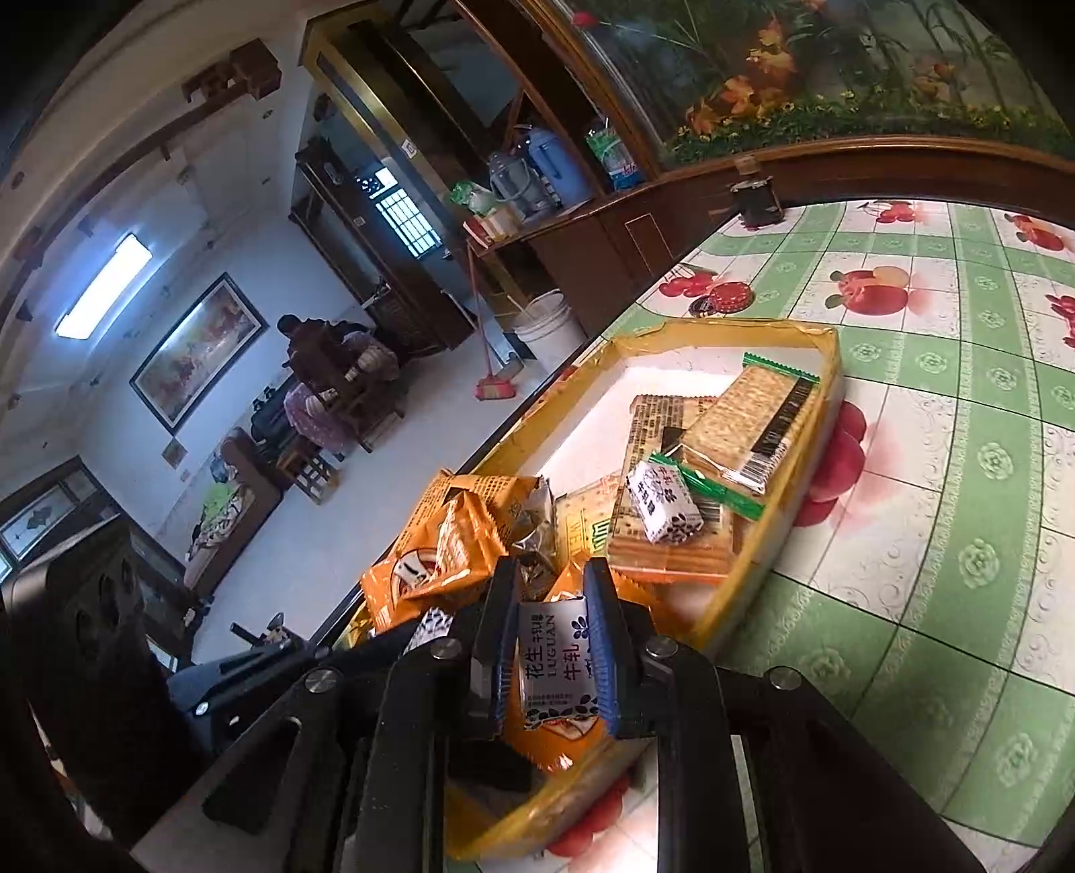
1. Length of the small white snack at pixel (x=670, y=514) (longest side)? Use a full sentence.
In the real world, the longest dimension of the small white snack at pixel (x=670, y=514) is about 0.04 m.
